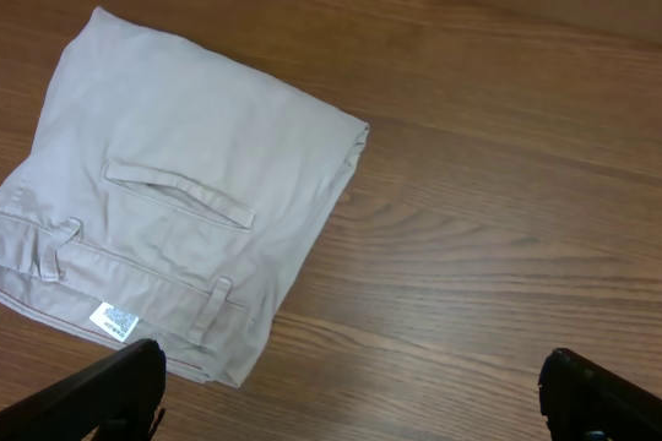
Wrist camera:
- The small white label at pixel (118, 322): still ahead of the fingertips after they advance 0.3 m in the direction they face? Reply YES or NO.
- NO
- Relative to my fingertips, how far to the side is the small white label at pixel (118, 322)?
- That's 0.194 m left.
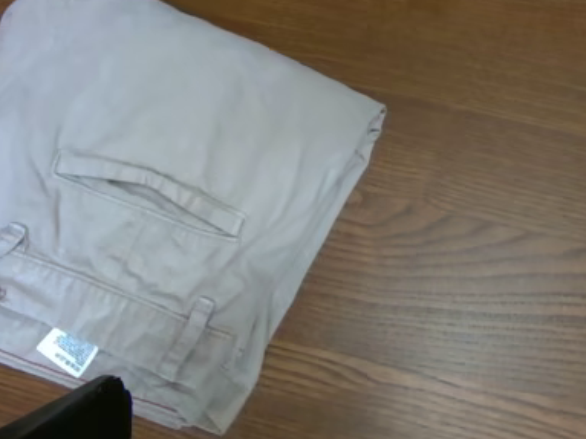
- The small white label at pixel (63, 347): still ahead of the fingertips after they advance 0.13 m in the direction they face? Reply YES or NO.
- YES
- Relative to my fingertips, how far to the side is the small white label at pixel (63, 347)?
- That's 0.200 m left.
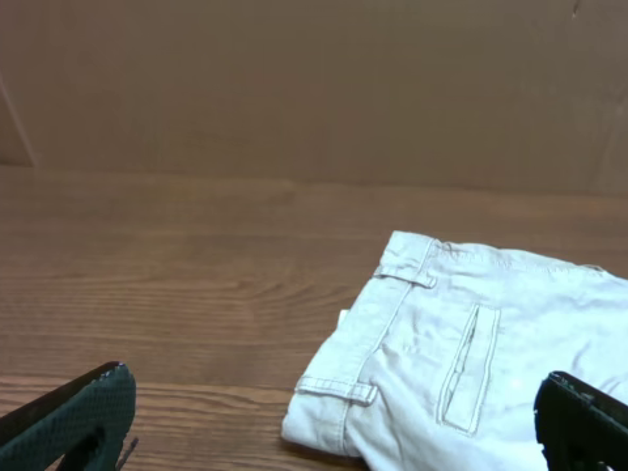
- The shorts at pixel (475, 315): still ahead of the fingertips after they advance 0.095 m in the direction they face? Reply YES or NO.
- YES
- Relative to my fingertips, how far to the side is the shorts at pixel (475, 315)?
- That's 0.105 m right.
